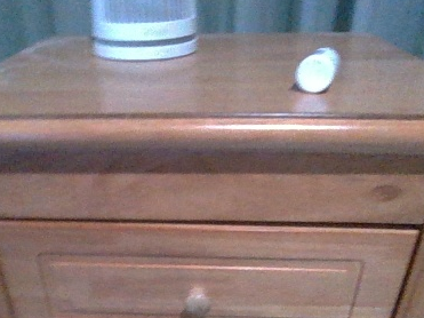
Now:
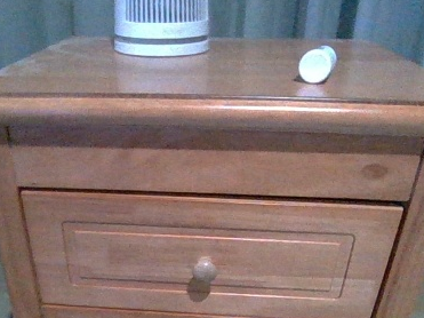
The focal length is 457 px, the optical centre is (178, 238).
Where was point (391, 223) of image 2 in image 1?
[404, 248]
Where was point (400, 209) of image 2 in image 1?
[414, 233]
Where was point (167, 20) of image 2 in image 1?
[149, 19]
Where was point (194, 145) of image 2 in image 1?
[181, 169]
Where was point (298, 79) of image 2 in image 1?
[297, 88]
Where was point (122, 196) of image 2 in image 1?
[103, 225]
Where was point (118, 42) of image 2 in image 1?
[97, 45]
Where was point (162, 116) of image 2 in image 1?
[143, 138]
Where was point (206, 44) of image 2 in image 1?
[193, 43]
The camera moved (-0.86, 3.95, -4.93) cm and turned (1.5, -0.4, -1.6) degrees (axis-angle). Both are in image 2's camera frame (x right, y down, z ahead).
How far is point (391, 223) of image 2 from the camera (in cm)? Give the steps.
Same point in image 1: (404, 248)
Lens distortion: small
Without the rotation = (404, 248) rotated by (-1.5, 0.4, 1.6) degrees = (408, 266)
Parallax in y = 266 - 223 = 43 px
Pixels from centre = 266 - 238 = 28 px
Depth = (focal length * move down - pixels from centre * move ahead) / parallax = (457 * 3.95 - 28 * (-4.93)) / 43 = (1805.15 - (-138.04)) / 43 = 1943.19 / 43 = 45.2 cm
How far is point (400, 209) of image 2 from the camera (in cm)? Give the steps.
Same point in image 1: (414, 233)
Lens distortion: small
Without the rotation = (414, 233) rotated by (-1.5, 0.4, 1.6) degrees = (418, 252)
Parallax in y = 252 - 209 = 43 px
Pixels from centre = 252 - 238 = 14 px
Depth = (focal length * move down - pixels from centre * move ahead) / parallax = (457 * 3.95 - 14 * (-4.93)) / 43 = (1805.15 - (-69.02)) / 43 = 1874.17 / 43 = 43.6 cm
